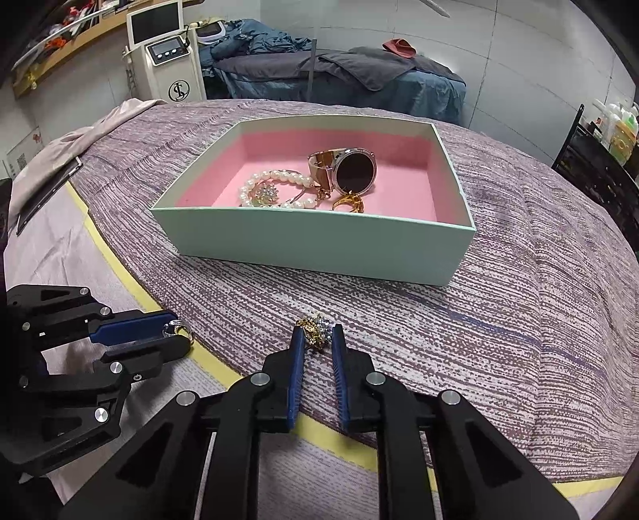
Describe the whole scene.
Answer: Black robot grippers with blue fingertips reach over a bed or table covered in a streaked purple-grey cloth with a yellow stripe. A pale green box with a pink interior holds a watch, a pearl bracelet and other jewellery. In the background there is a bed with blue covers, a white machine with a screen and a dark rack of bottles.
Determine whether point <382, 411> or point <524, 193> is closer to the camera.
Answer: Point <382, 411>.
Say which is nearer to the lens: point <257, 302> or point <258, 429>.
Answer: Point <258, 429>.
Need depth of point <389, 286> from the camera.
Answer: 14.3 centimetres.
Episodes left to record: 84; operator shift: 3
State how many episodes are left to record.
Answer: 84 episodes
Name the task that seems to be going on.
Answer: Putting jewellery into a box
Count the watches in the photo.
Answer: There is one watch.
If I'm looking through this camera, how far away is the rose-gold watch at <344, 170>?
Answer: 17.7 centimetres.
